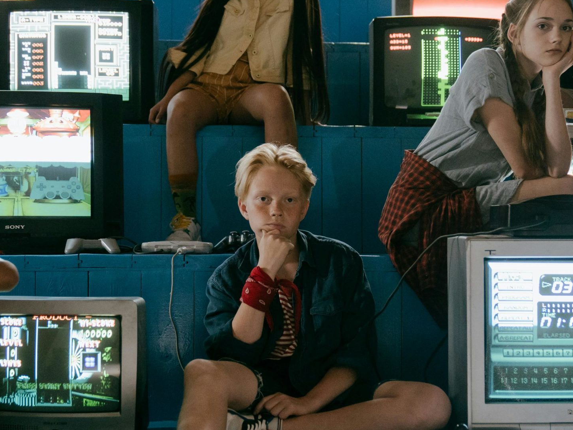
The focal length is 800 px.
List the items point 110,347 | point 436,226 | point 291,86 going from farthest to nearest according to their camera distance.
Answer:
point 291,86, point 436,226, point 110,347

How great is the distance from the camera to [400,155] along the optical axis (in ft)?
10.9

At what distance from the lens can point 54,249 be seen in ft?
8.90

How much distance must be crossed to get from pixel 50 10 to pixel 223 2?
778mm

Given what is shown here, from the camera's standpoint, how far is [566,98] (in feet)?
11.1

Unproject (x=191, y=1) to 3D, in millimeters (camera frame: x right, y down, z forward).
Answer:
(-605, -1360, 5085)

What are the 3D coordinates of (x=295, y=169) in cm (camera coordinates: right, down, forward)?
(3, -13, 227)

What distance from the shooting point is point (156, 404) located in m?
2.49

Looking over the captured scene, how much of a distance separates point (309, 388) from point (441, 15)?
2.54m

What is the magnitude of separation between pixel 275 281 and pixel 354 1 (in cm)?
344

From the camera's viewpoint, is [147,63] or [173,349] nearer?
[173,349]

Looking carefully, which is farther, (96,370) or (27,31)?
(27,31)

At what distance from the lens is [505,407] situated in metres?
2.14

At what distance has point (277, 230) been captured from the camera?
218 centimetres

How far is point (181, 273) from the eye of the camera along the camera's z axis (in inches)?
98.8

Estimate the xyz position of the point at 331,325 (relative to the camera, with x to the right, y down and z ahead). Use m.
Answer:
(0.12, 0.30, 2.22)

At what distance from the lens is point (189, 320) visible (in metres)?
2.50

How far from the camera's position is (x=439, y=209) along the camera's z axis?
244 cm

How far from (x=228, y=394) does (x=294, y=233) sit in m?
0.50

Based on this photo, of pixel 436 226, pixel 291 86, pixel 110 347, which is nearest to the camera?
pixel 110 347

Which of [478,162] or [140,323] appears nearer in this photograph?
[140,323]

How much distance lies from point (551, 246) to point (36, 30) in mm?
2402

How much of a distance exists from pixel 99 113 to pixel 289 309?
3.28 ft
